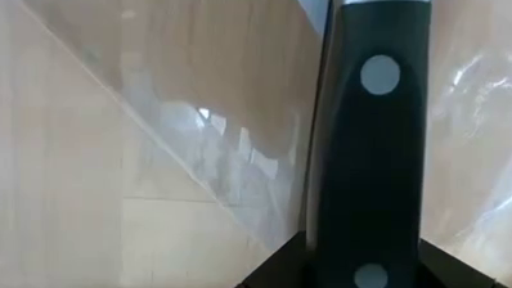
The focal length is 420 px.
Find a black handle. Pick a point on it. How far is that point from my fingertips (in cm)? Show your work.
Where the fingertips would meet: pixel (350, 248), depth: about 10.9 cm
Black handle: pixel (369, 124), depth: about 6.8 cm
Ahead = object depth - fingertip depth = 6.8 - 10.9 = -4.1 cm
Right of the fingertips: about -0.1 cm
Down from the fingertips: about -2.7 cm
Straight-line distance = sqrt(ahead^2 + right^2 + down^2) = sqrt((-4.1)^2 + (-0.1)^2 + (-2.7)^2) = 4.9 cm
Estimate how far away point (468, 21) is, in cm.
13.0
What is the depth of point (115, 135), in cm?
12.3
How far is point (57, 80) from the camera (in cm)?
11.1
